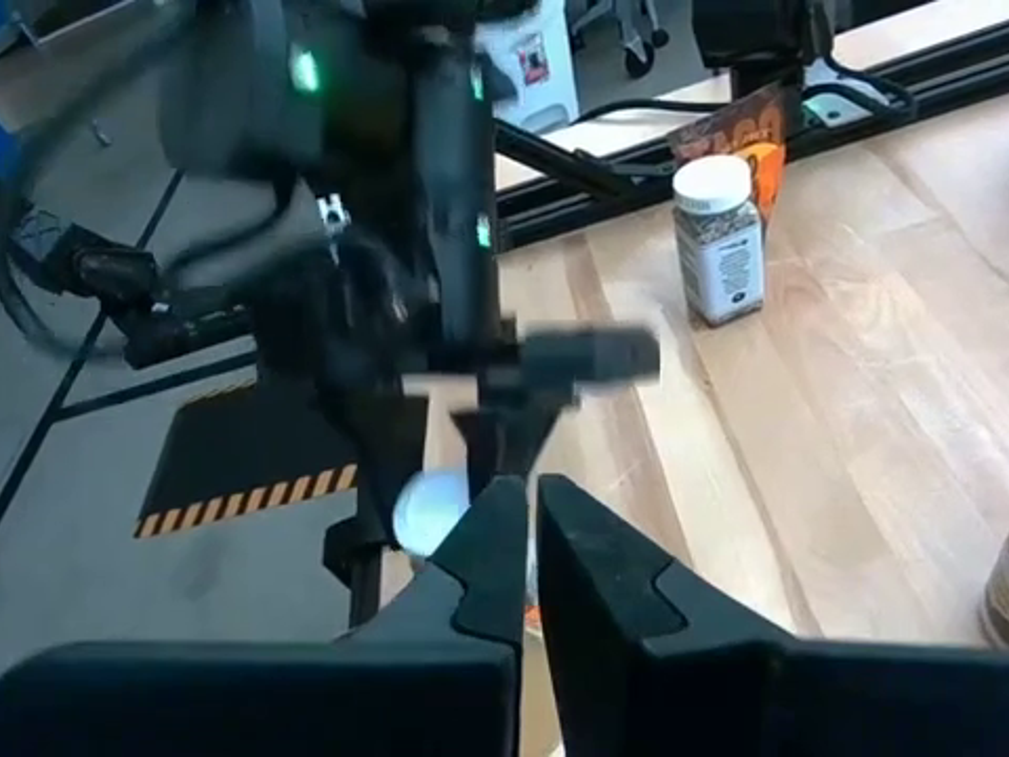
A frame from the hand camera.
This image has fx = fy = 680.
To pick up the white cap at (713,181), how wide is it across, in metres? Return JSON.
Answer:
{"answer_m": 0.045}
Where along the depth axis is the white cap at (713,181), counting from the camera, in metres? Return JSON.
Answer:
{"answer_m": 0.409}
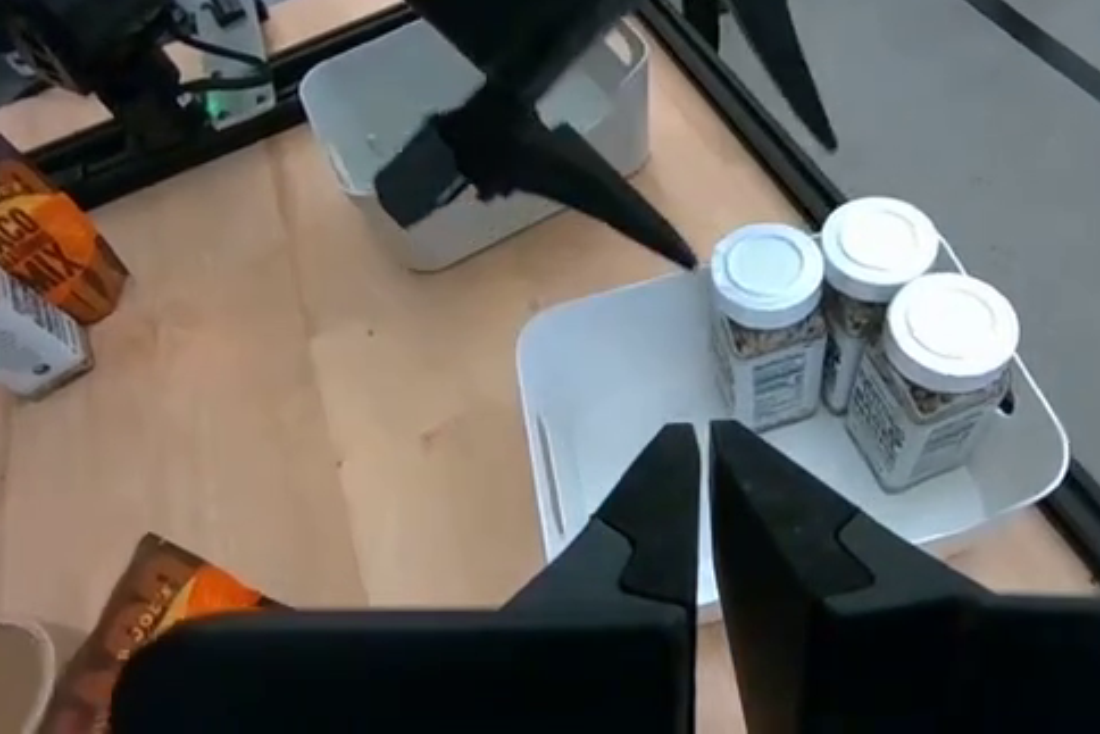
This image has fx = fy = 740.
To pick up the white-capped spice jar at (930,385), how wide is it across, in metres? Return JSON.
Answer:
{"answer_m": 0.052}
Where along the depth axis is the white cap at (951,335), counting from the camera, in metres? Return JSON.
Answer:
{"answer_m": 0.260}
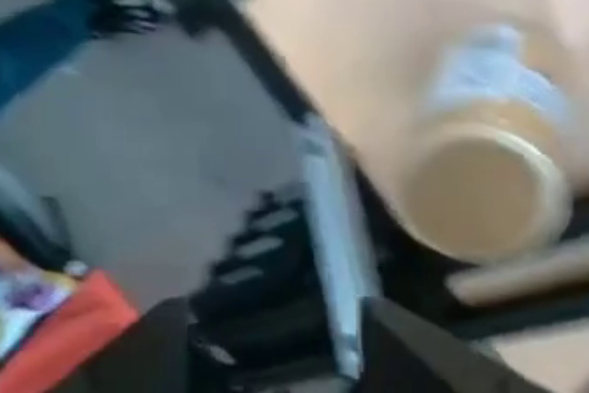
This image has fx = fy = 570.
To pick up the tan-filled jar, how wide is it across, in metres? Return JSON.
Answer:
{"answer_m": 0.048}
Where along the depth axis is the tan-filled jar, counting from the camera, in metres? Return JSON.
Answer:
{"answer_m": 0.198}
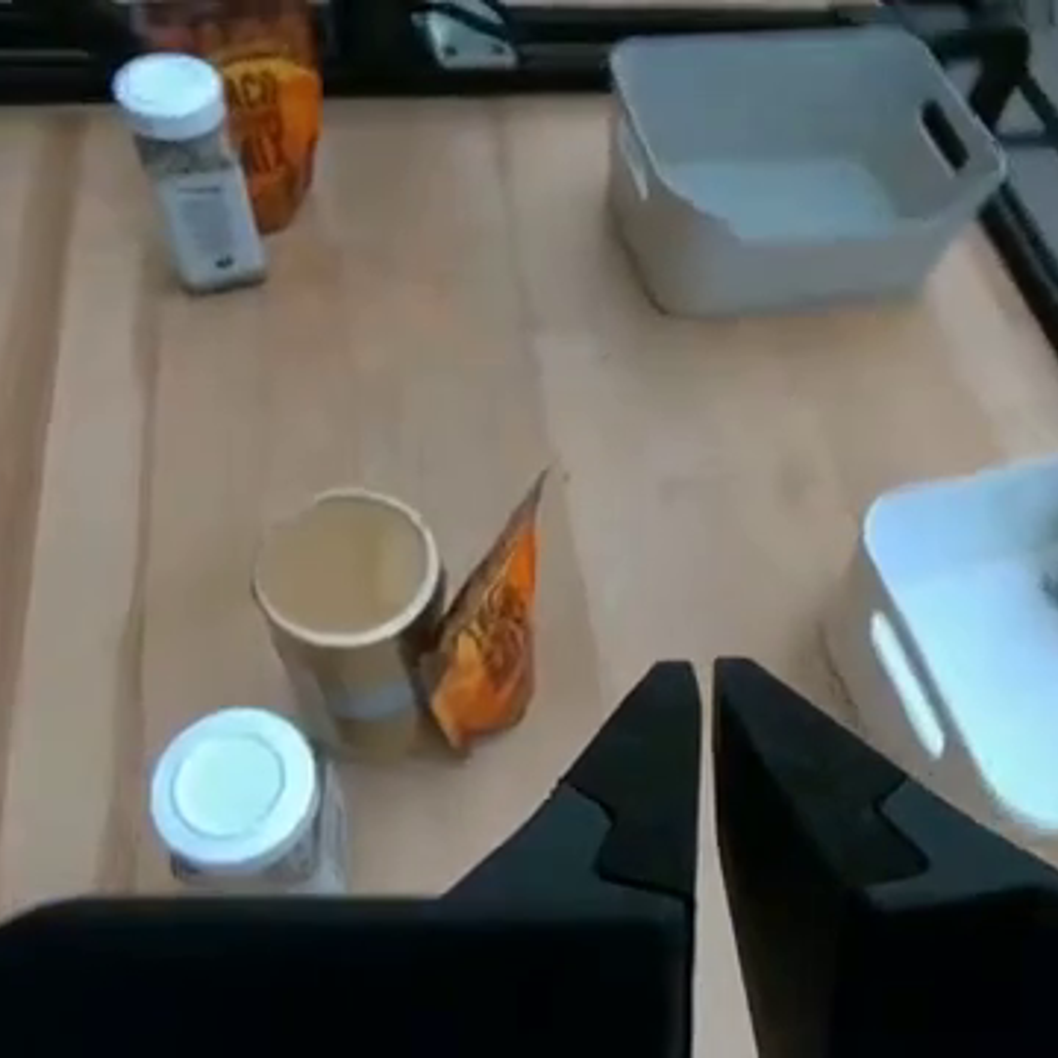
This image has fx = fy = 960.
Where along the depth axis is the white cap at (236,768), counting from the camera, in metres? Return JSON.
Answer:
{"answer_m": 0.268}
